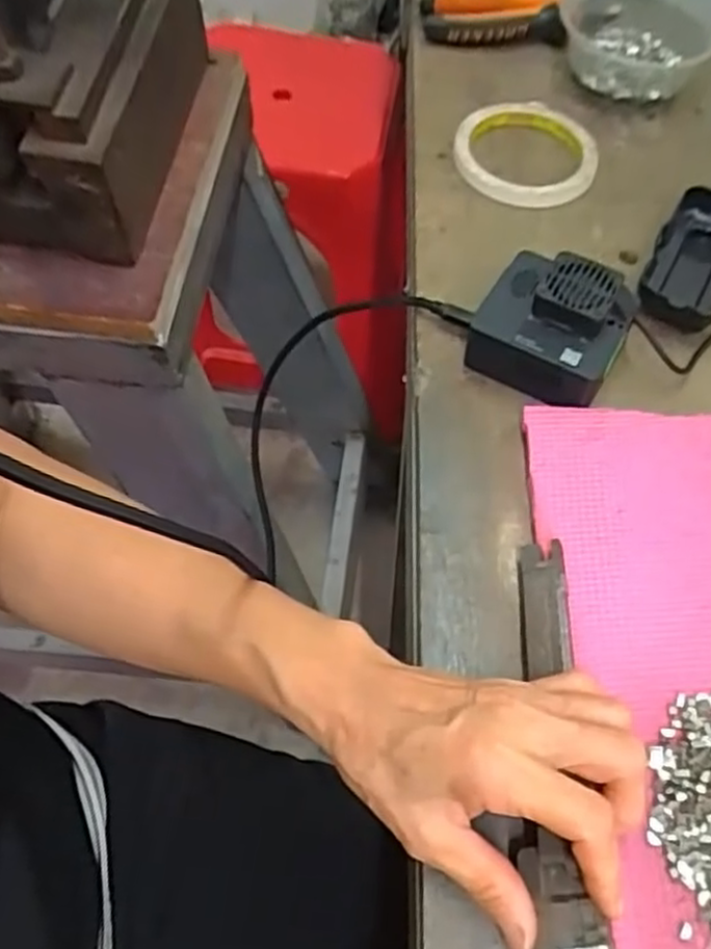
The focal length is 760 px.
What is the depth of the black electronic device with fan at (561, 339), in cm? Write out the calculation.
Opposite edges: (583, 256), (519, 393)
Real size ≈ 8.5 cm
Apparent size = sqrt((583 - 519)^2 + (393 - 256)^2) = 151 px
Distance = focal length * real size / apparent size = 760 * 8.5 / 151 = 42.8 cm
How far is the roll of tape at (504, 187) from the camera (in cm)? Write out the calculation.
Opposite edges: (453, 155), (598, 155)
Real size ≈ 10.0 cm
Apparent size = 598 - 453 = 145 px
Distance = focal length * real size / apparent size = 760 * 10.0 / 145 = 52.4 cm
